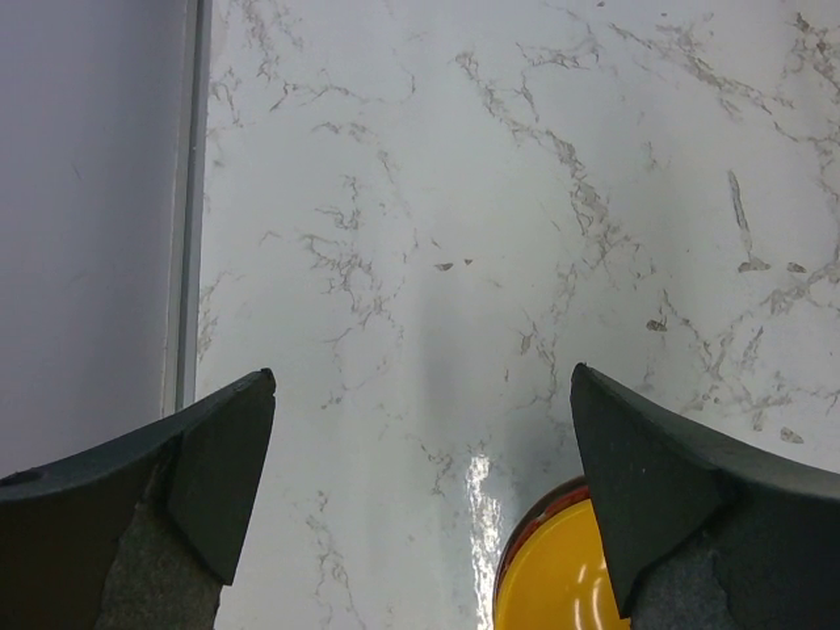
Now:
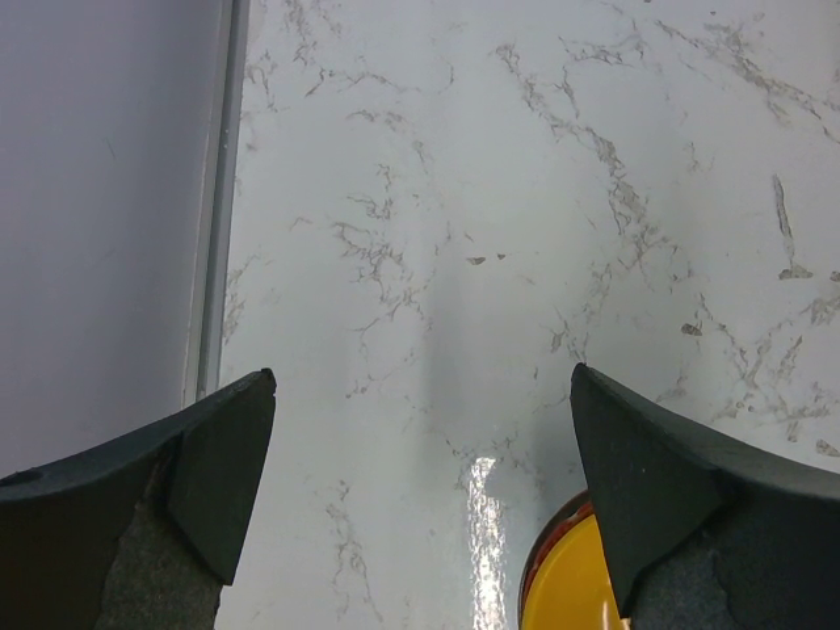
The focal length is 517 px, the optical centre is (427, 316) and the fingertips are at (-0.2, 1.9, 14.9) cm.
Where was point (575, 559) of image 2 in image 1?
[544, 558]
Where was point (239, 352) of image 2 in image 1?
[213, 368]
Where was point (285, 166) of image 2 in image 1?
[252, 180]
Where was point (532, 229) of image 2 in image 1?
[497, 233]
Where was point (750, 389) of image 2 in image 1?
[715, 381]
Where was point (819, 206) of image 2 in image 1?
[773, 199]
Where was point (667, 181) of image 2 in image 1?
[627, 181]
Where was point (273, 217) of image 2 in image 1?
[243, 232]
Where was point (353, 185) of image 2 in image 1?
[320, 197]
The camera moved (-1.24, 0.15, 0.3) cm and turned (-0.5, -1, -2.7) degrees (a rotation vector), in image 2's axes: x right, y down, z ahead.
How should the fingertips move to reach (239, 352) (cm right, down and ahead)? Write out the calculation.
Same point in image 1: (213, 368)
Lens distortion: small
Corrected for the turn = (213, 368) rotated by (0.5, 1, 2.7) degrees = (222, 353)
Disparity in x = 222 - 239 = -17 px
Pixels from centre = 222 - 427 = -205 px
Depth = (focal length * move right - pixels from centre * move ahead) / disparity = (517 * (-1.24) - (-205) * 0.3) / (-17) = (-641.08 - (-61.5)) / (-17) = -579.58 / (-17) = 34.1 cm
Right of the camera = (x - centre x) * depth / focal length = (239 - 427) * 34.1 / 517 = -12.4 cm
Down from the camera = (y - centre y) * depth / focal length = (352 - 316) * 34.1 / 517 = 2.4 cm
Offset = (right, down, depth) - fingertips = (-12.4, 2.4, 34.1) - (-0.2, 1.9, 14.9) = (-12.2, 0.5, 19.2) cm
Between the fingers? no
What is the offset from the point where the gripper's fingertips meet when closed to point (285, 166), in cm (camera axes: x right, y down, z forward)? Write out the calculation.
Same point in image 1: (252, 180)
Lens distortion: small
Corrected for the turn = (252, 180) rotated by (0.5, 1, 2.7) degrees = (268, 168)
Disparity in x = 268 - 285 = -17 px
Pixels from centre = 268 - 427 = -159 px
Depth = (focal length * move right - pixels from centre * move ahead) / disparity = (517 * (-1.24) - (-159) * 0.3) / (-17) = (-641.08 - (-47.7)) / (-17) = -593.38 / (-17) = 34.9 cm
Right of the camera ~ -9.7 cm
Down from the camera ~ -10.3 cm
Offset = (right, down, depth) - fingertips = (-9.7, -10.3, 34.9) - (-0.2, 1.9, 14.9) = (-9.5, -12.2, 20.0) cm
Between the fingers? no
